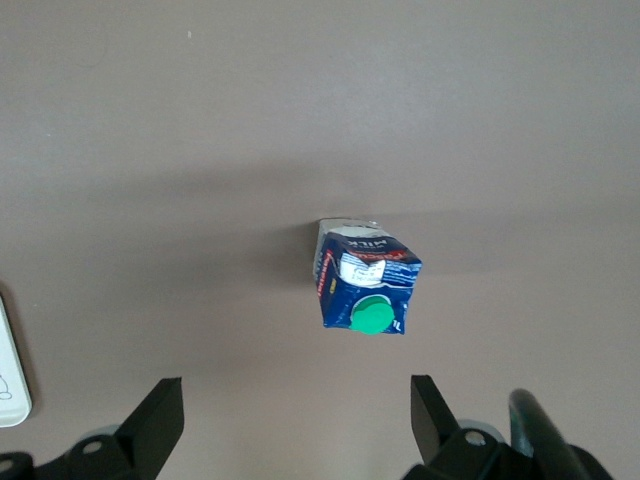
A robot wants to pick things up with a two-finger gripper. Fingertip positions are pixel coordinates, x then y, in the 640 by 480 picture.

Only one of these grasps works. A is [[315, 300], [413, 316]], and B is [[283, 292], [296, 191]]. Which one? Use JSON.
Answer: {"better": "A", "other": "misses"}

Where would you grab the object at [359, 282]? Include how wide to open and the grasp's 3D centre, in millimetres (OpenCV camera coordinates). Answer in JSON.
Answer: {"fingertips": [[316, 282], [417, 295]], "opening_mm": 86, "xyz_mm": [38, 40, 324]}

